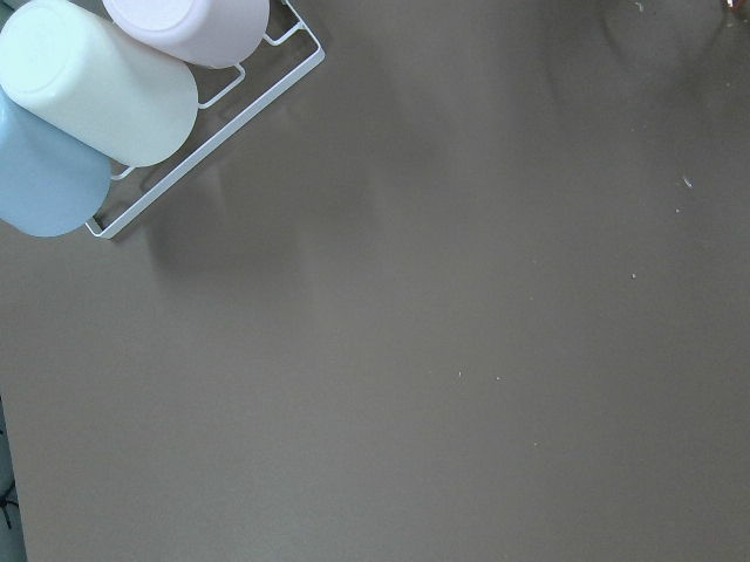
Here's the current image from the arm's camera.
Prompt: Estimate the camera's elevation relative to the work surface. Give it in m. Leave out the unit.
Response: 0.396

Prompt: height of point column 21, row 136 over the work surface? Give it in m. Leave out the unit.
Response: 0.147

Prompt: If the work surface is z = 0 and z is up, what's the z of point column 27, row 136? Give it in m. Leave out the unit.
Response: 0.144

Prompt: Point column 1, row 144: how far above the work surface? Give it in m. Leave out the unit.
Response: 0.155

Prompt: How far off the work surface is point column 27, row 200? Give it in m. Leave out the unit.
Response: 0.126

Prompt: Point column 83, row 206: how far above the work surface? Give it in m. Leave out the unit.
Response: 0.097

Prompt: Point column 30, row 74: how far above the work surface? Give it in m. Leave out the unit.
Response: 0.160

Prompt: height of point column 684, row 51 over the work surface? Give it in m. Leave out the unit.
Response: 0.000

